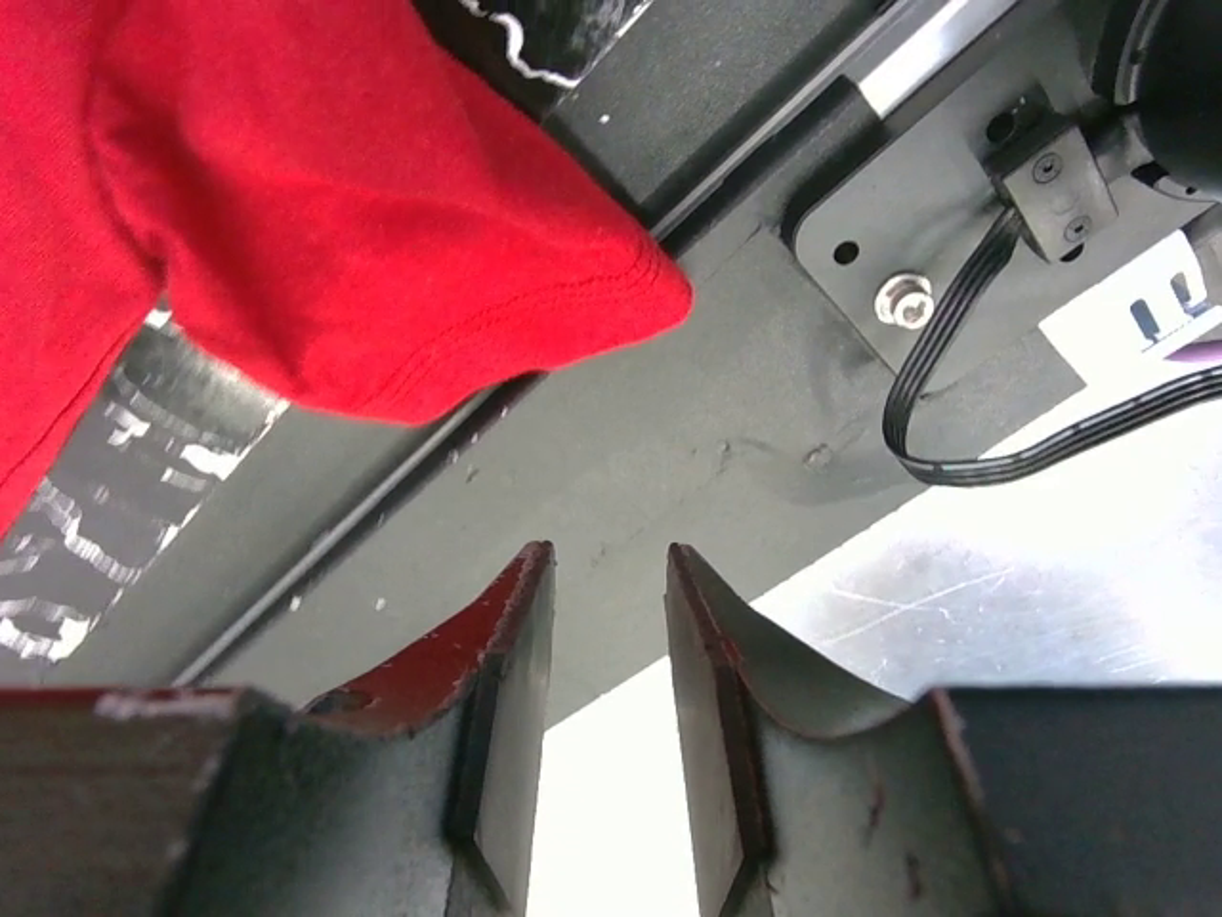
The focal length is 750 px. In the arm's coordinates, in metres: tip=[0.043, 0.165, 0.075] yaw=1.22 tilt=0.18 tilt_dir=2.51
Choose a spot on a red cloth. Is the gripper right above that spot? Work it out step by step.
Red cloth: at (354, 224)
Going straight down, the gripper lands at: (598, 373)
Gap right in the picture ≈ -0.053 m
Gap up in the picture ≈ 0.047 m
Picture right, in the arm's axes = (cos(yaw), sin(yaw)) = (cos(1.22), sin(1.22)) = (0.344, 0.939)
Picture up, in the arm's axes = (-sin(yaw), cos(yaw)) = (-0.939, 0.344)
Move = gap right * picture right + gap up * picture up = -0.053 * (0.344, 0.939) + 0.047 * (-0.939, 0.344) = (-0.062, -0.034) m
Target = tip + move = (0.043, 0.165) + (-0.062, -0.034) = (-0.019, 0.131) m
Distance to move = sqrt((-0.062)^2 + (-0.034)^2) = 0.071 m
Lined up (within 0.02 m)? 0.071 >= 0.02, so no
